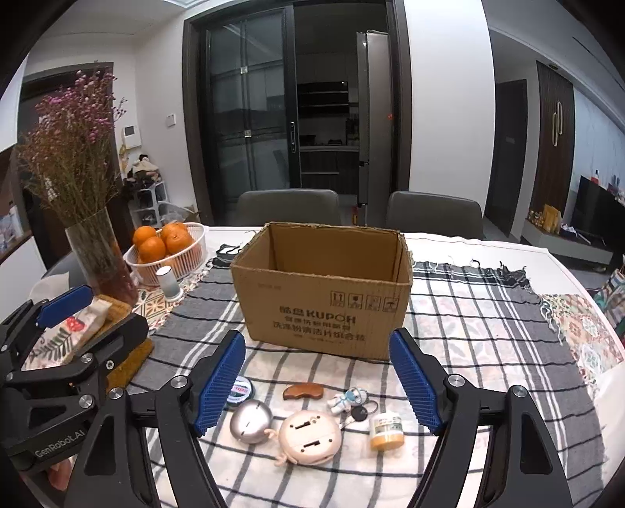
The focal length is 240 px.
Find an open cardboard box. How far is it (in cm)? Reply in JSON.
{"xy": [324, 297], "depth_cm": 28.7}
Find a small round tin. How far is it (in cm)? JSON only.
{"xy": [240, 392], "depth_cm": 28.3}
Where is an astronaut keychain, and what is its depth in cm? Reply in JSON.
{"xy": [349, 403], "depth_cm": 26.9}
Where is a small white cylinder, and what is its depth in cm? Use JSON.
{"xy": [168, 283], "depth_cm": 45.8}
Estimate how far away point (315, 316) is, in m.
0.31
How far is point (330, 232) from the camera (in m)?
0.40
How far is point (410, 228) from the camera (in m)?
0.76
